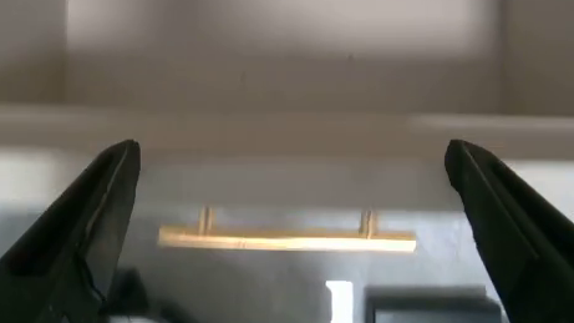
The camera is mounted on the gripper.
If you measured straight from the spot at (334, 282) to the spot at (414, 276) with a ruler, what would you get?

0.13 m

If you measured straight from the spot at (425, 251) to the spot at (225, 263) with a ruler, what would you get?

0.33 m

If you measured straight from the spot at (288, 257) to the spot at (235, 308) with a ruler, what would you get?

0.12 m

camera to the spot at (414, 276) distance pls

0.68 m

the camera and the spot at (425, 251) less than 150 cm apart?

yes

